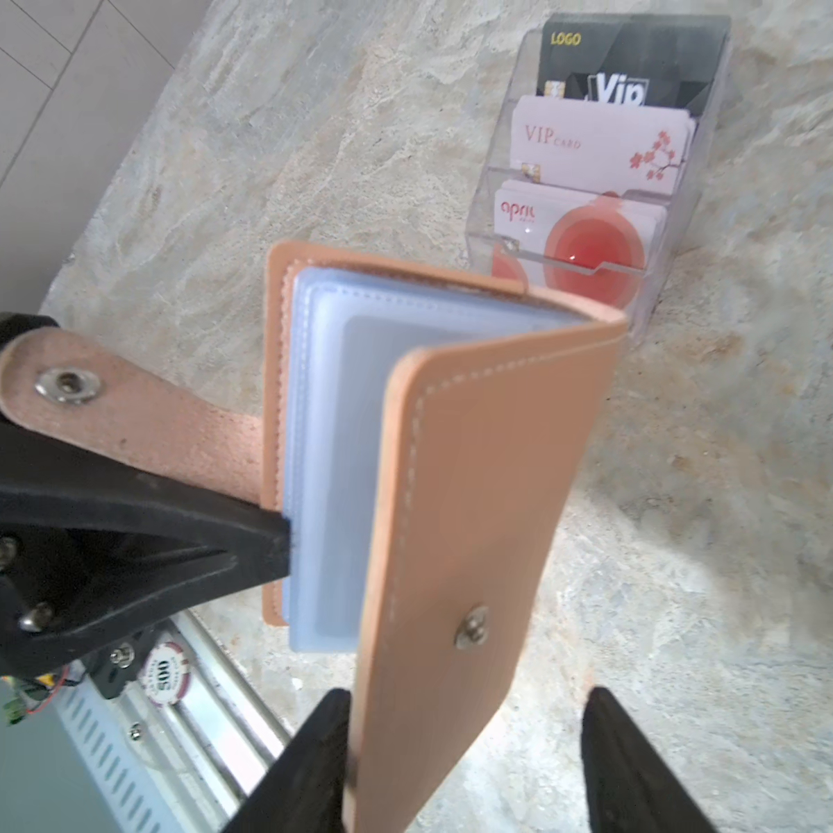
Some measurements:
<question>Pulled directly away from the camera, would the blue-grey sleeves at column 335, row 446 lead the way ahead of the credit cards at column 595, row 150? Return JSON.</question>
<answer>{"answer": "no"}</answer>
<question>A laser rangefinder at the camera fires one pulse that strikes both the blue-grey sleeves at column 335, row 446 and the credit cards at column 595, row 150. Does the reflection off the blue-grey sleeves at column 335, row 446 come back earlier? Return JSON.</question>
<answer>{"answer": "yes"}</answer>
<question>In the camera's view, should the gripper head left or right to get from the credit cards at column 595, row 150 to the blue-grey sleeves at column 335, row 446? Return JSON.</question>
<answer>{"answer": "left"}</answer>
